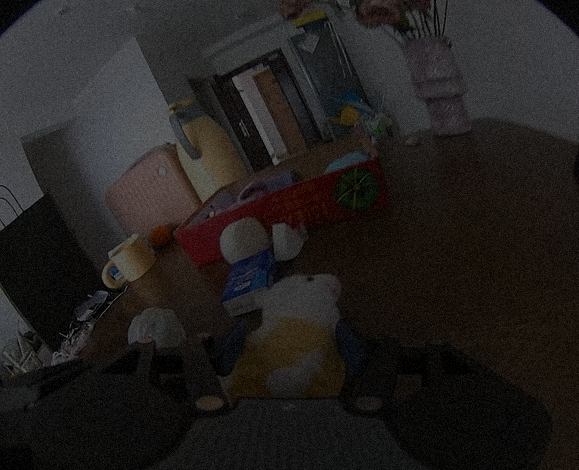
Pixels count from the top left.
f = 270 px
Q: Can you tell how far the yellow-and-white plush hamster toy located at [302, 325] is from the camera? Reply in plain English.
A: In camera coordinates, the yellow-and-white plush hamster toy located at [302, 325] has a depth of 0.143 meters.
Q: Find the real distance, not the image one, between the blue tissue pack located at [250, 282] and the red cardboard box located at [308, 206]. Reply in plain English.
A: Going straight from the blue tissue pack located at [250, 282] to the red cardboard box located at [308, 206] covers 0.137 meters.
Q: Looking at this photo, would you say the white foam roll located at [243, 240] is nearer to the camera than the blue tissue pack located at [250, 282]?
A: No.
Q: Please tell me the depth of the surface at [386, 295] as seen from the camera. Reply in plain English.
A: The surface at [386, 295] has a depth from the camera of 0.215 meters.
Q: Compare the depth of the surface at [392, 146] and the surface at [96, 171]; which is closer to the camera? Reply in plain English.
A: From the camera's viewpoint, the closer of the surface at [392, 146] and the surface at [96, 171] is the surface at [392, 146].
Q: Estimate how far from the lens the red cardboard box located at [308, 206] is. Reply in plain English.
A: Measured from the camera, the red cardboard box located at [308, 206] is 0.349 meters away.
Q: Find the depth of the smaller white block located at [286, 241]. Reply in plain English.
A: Along the camera's viewing axis, the smaller white block located at [286, 241] is 0.317 meters out.
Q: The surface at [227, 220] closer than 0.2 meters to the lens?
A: No.
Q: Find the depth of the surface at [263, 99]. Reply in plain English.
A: Along the camera's viewing axis, the surface at [263, 99] is 4.400 meters out.
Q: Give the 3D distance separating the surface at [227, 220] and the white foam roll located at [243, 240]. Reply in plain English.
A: The straight-line distance between the surface at [227, 220] and the white foam roll located at [243, 240] is 0.067 meters.
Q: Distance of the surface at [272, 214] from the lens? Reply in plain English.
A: The image puts the surface at [272, 214] at a depth of 0.363 meters.
